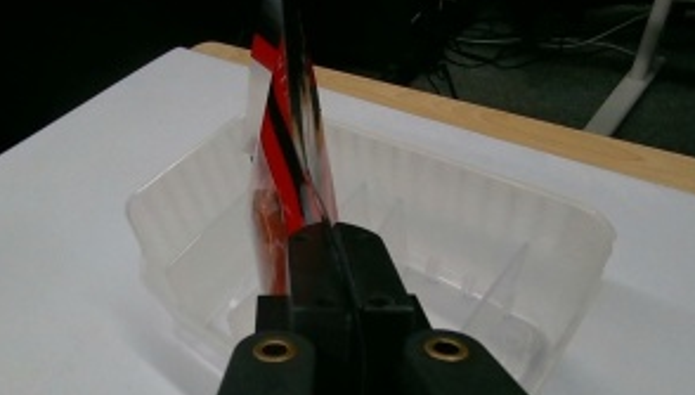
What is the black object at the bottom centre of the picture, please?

A robot gripper

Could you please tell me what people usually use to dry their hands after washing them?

A towel

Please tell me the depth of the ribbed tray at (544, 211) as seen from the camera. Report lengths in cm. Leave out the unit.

26.9

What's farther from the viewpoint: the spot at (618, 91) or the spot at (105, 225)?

spot at (618, 91)

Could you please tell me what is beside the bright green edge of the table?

The table's edge isn't bright green; it is a light wood colour, with a dark floor and some cables beyond it.

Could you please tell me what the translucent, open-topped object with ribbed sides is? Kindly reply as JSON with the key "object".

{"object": "plastic tray"}

